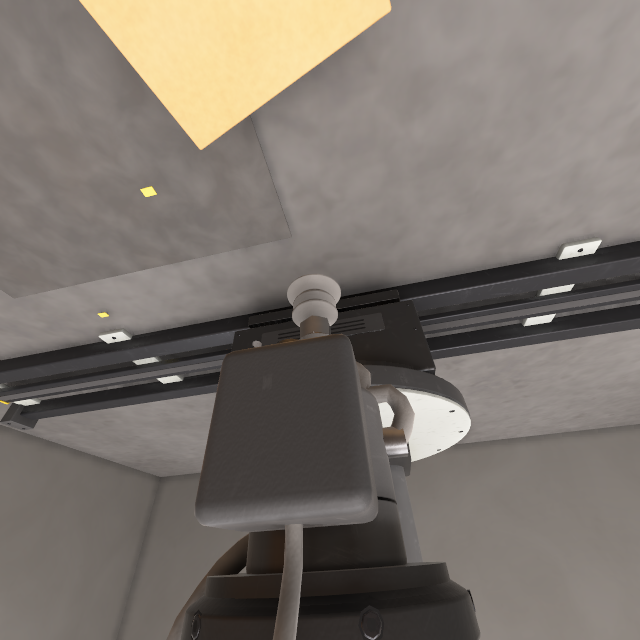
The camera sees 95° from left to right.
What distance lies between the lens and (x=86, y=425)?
3.375 feet

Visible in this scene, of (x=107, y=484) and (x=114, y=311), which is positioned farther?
(x=107, y=484)

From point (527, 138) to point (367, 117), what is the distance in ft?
0.700

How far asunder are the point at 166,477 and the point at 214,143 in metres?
1.833

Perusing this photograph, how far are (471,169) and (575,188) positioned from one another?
0.566 feet

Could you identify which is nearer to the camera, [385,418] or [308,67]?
[308,67]

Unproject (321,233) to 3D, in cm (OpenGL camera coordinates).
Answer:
(0.2, 14.0, -47.2)

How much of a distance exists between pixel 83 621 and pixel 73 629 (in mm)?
39

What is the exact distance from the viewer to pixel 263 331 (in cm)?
51.8

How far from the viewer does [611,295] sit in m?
0.581

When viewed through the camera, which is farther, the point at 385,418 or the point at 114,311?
the point at 114,311

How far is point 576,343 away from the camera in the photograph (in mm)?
765

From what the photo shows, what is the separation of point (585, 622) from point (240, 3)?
1773mm

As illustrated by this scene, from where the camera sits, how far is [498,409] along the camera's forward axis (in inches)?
43.21

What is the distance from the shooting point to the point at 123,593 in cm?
131.0

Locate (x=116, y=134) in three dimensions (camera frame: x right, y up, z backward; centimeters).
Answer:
(-24.3, 22.2, -34.8)

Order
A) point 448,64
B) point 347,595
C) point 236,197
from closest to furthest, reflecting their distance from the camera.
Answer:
point 347,595
point 448,64
point 236,197

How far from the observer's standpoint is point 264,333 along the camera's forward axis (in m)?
0.513

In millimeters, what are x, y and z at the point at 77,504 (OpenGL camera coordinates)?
(-987, -751, -1185)

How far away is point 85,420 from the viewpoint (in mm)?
995

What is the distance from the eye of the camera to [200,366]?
2.335 ft

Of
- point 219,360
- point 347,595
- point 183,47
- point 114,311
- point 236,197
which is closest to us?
point 347,595

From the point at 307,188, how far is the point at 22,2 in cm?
31.1
